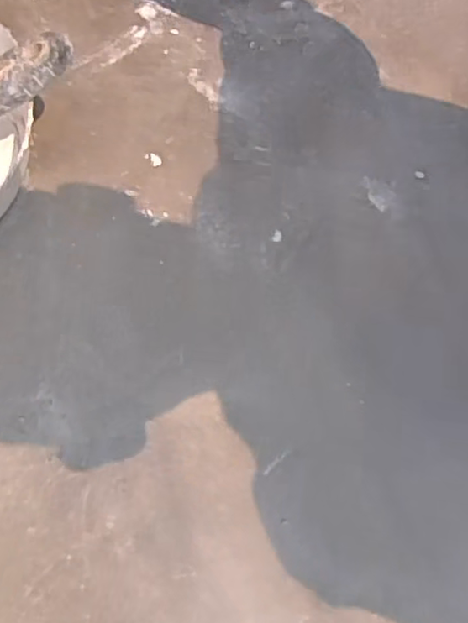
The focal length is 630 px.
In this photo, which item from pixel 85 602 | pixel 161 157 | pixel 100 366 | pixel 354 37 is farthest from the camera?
pixel 354 37

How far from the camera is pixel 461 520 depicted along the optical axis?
0.410 m

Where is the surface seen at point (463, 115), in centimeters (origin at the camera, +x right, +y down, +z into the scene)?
(17.3, -15.1, 49.0)

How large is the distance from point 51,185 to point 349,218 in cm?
21.3

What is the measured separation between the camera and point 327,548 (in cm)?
39.6

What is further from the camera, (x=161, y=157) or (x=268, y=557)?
(x=161, y=157)

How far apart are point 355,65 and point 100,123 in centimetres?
20.3

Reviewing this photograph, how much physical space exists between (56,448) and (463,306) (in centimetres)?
28.5

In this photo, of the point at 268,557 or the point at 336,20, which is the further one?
the point at 336,20

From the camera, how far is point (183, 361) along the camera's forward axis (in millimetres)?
417

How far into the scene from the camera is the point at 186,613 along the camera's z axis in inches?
14.78

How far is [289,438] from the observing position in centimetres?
41.1

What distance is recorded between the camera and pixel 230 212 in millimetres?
447

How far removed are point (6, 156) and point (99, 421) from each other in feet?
0.651

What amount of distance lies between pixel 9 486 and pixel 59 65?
25.4cm

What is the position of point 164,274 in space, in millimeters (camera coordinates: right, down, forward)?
(-49, -27, 431)

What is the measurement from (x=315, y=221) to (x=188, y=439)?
17.5 cm

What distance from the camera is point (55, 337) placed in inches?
16.08

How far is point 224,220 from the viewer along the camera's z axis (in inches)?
17.54

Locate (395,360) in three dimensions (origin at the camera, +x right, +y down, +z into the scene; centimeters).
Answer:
(10.4, 3.0, 43.3)

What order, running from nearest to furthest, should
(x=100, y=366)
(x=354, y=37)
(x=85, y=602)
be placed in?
1. (x=85, y=602)
2. (x=100, y=366)
3. (x=354, y=37)

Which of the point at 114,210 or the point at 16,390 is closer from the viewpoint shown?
the point at 16,390

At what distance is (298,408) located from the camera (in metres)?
0.417
